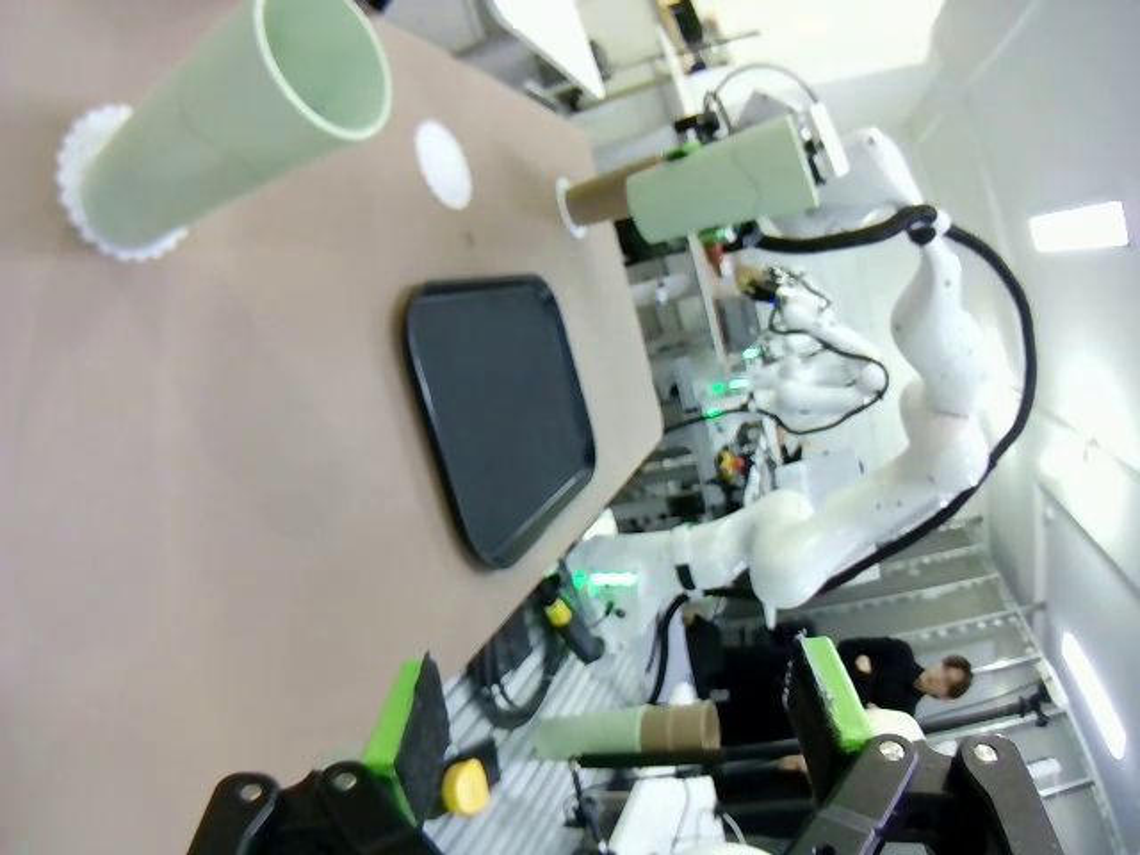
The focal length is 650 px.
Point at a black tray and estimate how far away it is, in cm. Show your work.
Pixel: (488, 348)
Edges: (469, 282), (539, 534)
Apparent span = sqrt((539 - 469)^2 + (534 - 282)^2) = 262 px
True span ≈ 26.1 cm
Depth = focal length * true span / apparent span = 650 * 26.1 / 262 = 64.8 cm
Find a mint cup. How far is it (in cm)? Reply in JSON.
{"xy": [184, 164], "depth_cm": 23.1}
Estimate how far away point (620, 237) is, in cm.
321.3
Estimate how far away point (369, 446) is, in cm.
45.4
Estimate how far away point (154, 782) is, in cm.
24.0
